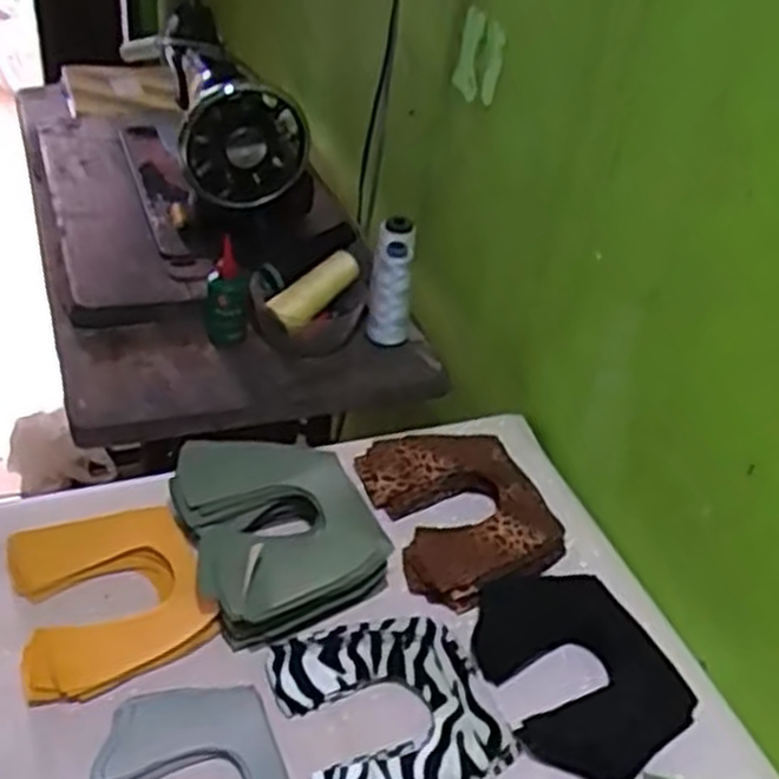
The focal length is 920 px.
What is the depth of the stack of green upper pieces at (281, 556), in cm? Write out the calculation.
Opposite edges: (193, 544), (392, 544)
Actual span ≈ 15.9 cm
Span in pixels = 392 - 193 = 199 px
Distance from the camera = focal length * actual span / span in pixels = 920 * 15.9 / 199 = 73.5 cm
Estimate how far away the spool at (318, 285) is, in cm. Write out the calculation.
Opposite edges: (278, 319), (358, 262)
Actual span ≈ 10.4 cm
Span in pixels = sqrt((358 - 278)^2 + (319 - 262)^2) = 98 px
Distance from the camera = focal length * actual span / span in pixels = 920 * 10.4 / 98 = 97.6 cm
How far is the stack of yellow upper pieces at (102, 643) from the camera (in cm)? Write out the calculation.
Opposite edges: (20, 663), (218, 625)
Actual span ≈ 15.5 cm
Span in pixels = sqrt((218 - 20)^2 + (663 - 625)^2) = 202 px
Distance from the camera = focal length * actual span / span in pixels = 920 * 15.5 / 202 = 70.6 cm
